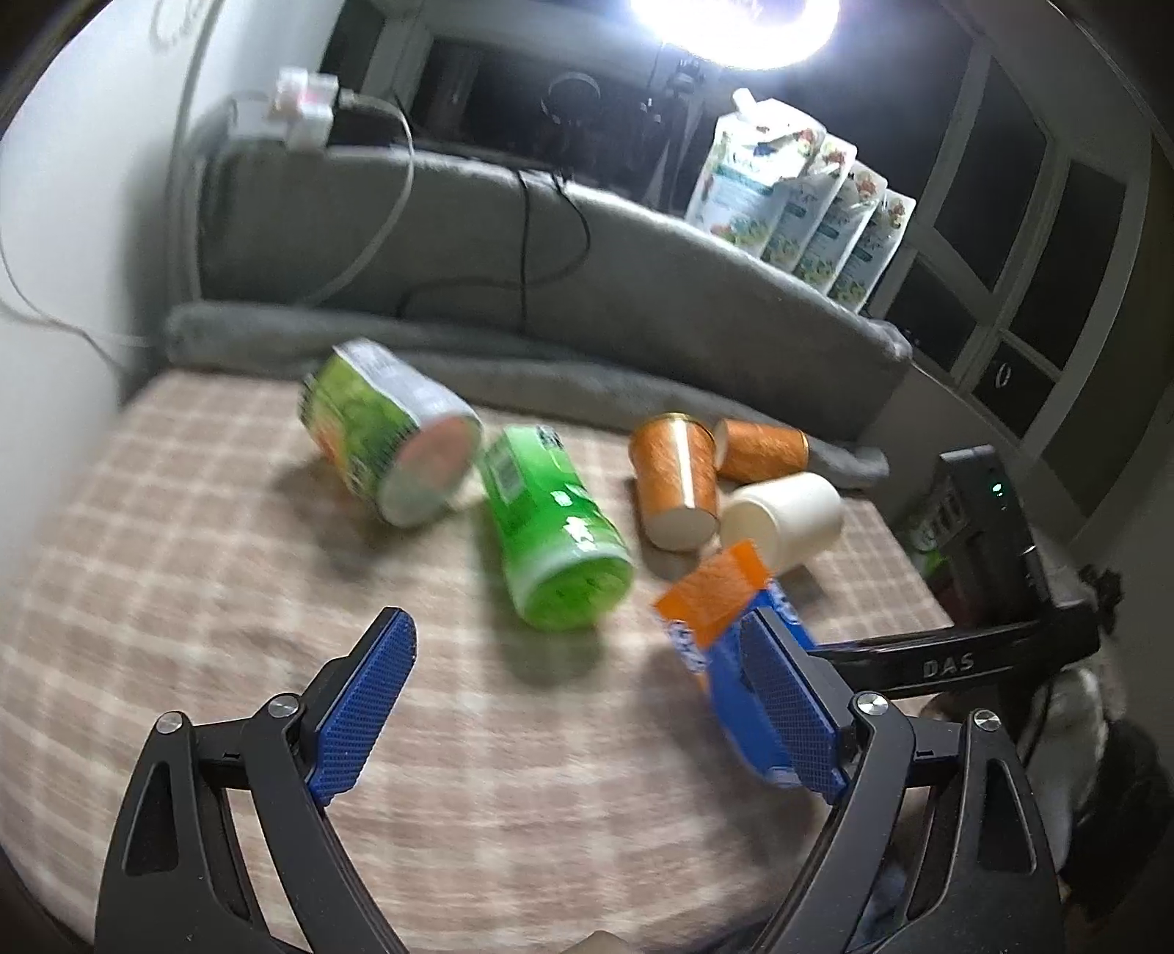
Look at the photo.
How wide is the green bottle, so I know how far to open the claw?
[a] 121 mm
[b] 81 mm
[c] 54 mm
[d] 179 mm
c
how big is the green bottle lengthwise
[a] 240 mm
[b] 36 mm
[c] 128 mm
[d] 68 mm
c
Can you measure the white cup @ x=792, y=518 to the green bottle @ x=569, y=568?
[a] 179 mm
[b] 90 mm
[c] 45 mm
a
Is the white cup nearer the camera than the green bottle, or is it the reverse?
[a] the green bottle
[b] the white cup
a
